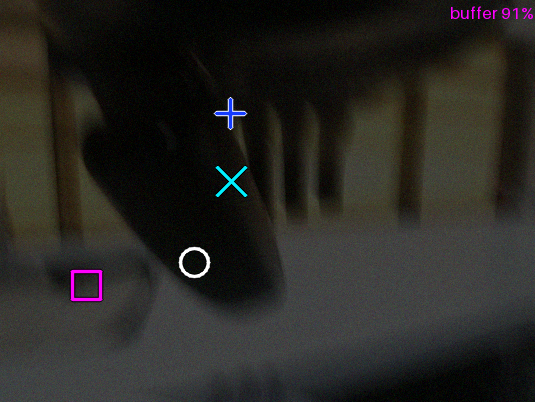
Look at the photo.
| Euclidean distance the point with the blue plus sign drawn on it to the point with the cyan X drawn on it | 3.4 cm |
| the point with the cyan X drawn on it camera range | 6.2 cm |
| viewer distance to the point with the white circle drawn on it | 6.6 cm |
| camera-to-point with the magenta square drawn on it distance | 47.9 cm |
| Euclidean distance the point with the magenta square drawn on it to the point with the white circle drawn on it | 53.8 cm |
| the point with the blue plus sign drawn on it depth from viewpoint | 8.4 cm |
